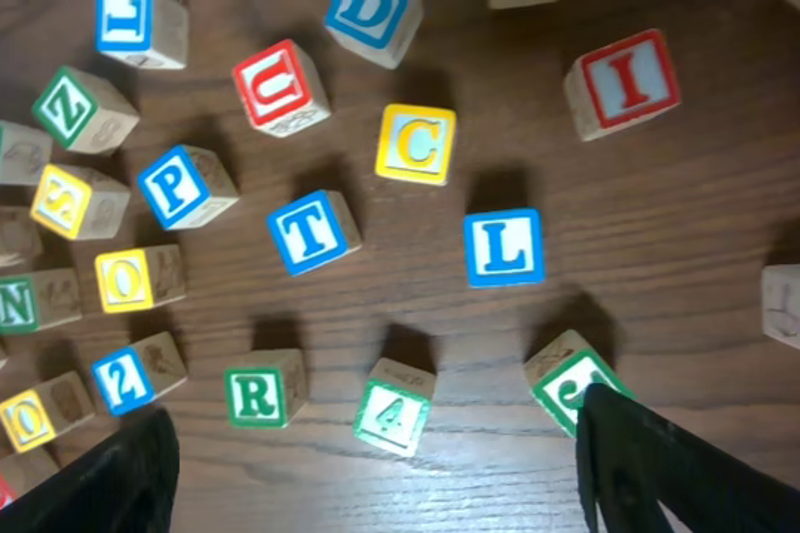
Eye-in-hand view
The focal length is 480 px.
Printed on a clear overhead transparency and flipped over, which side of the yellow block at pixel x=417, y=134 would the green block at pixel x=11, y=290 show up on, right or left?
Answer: right
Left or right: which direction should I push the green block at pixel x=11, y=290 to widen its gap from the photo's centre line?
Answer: left
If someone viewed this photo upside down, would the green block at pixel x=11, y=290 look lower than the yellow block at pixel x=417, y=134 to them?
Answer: no
